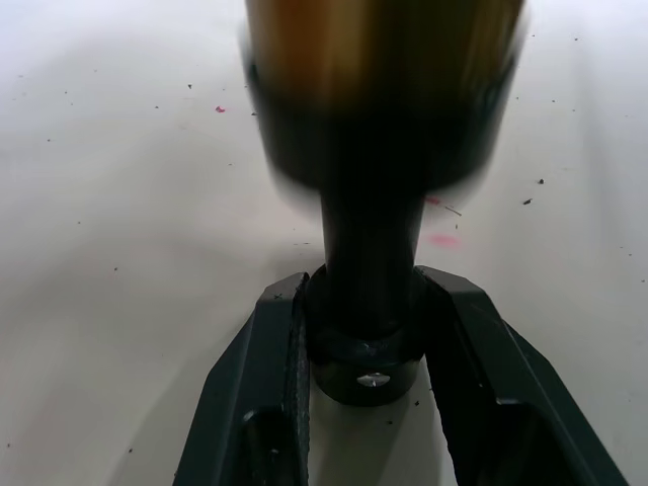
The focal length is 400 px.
The camera is separated from the spot at <184, 274> by 0.116 m.
Taking depth into account, the spot at <577, 215> and the spot at <379, 344> are 0.095 m apart.
In the depth comparison of the spot at <579, 143> and the spot at <540, 391>, the closer one is the spot at <540, 391>.
